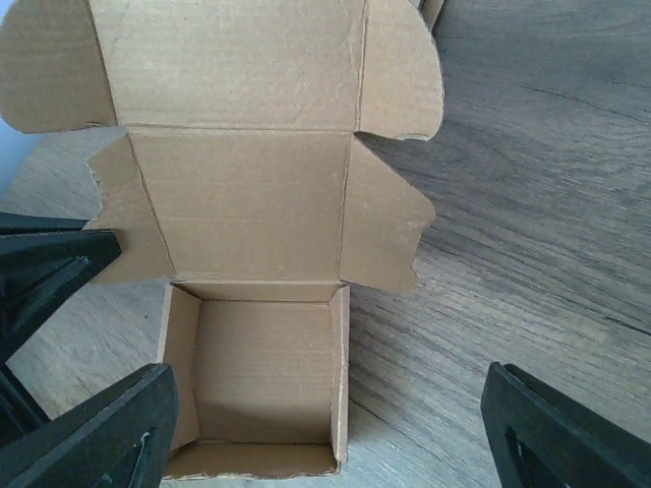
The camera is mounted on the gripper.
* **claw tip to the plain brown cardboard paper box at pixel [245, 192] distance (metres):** 0.12
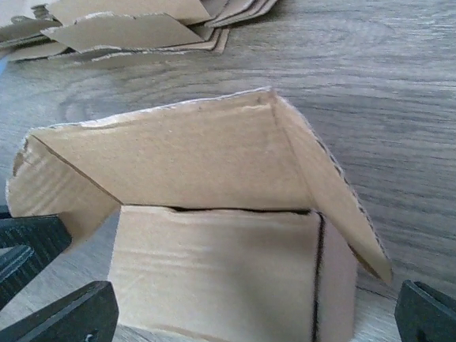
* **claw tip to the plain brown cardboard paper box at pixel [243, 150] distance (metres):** 0.05
